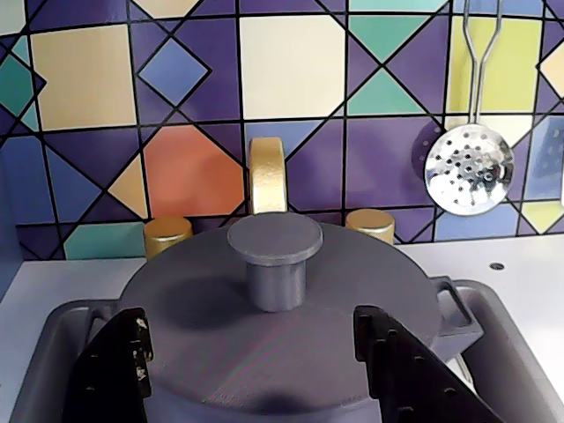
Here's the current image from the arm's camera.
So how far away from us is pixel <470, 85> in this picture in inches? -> 11.9
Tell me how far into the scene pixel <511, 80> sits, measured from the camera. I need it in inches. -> 12.1
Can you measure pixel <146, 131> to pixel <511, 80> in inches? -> 7.8
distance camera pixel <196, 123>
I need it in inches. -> 11.7
